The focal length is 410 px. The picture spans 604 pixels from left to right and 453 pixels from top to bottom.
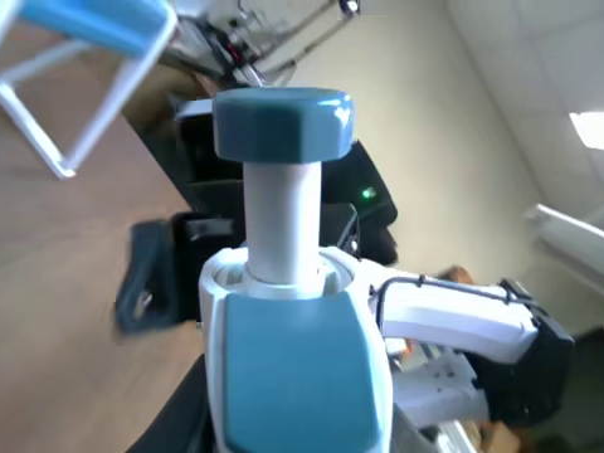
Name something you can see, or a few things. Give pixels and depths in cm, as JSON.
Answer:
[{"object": "stand", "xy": [63, 50], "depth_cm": 53.4}]

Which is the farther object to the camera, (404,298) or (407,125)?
(407,125)

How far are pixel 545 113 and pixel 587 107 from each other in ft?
1.35

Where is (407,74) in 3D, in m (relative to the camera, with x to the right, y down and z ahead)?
(0.930, -1.354, 3.729)

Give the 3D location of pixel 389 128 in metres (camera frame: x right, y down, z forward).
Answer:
(0.789, -0.890, 3.805)

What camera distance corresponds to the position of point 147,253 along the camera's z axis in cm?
21.3

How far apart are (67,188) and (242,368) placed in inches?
25.12

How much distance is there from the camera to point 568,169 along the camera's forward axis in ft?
11.73

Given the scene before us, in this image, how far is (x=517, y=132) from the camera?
3902 mm

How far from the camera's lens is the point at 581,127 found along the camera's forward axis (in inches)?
122.93

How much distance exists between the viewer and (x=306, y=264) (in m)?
0.07

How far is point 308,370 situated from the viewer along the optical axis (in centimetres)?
6.1

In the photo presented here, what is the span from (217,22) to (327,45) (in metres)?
1.66

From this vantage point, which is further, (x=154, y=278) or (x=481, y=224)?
(x=481, y=224)

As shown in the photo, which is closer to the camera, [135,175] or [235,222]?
[235,222]

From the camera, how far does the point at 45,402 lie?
0.38m

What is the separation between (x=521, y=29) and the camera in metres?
3.12

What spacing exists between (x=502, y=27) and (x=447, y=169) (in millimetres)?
1221
